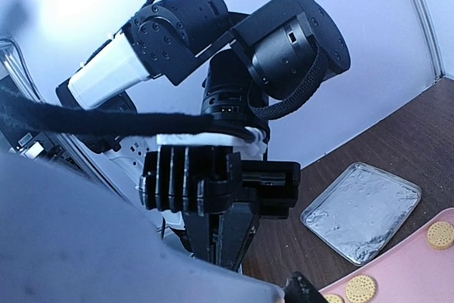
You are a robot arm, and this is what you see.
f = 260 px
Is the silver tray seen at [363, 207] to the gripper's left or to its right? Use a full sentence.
To grasp the silver tray seen at [363, 207], the jaws have to slide right.
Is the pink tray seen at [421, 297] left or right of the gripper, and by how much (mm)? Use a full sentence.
Lining my fingers up with the pink tray seen at [421, 297] takes a sideways move of 270 mm to the right.
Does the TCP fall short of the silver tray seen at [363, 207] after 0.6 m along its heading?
No
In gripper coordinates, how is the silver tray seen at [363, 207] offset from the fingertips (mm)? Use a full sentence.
The TCP reaches the silver tray seen at [363, 207] after a tool-frame translation of 261 mm to the right, 197 mm down and 288 mm forward.
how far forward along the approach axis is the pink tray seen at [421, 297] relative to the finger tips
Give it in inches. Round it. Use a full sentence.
For the fingertips to be even with the pink tray seen at [421, 297], the arm must advance 3 in.
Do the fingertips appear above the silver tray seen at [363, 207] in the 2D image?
No.
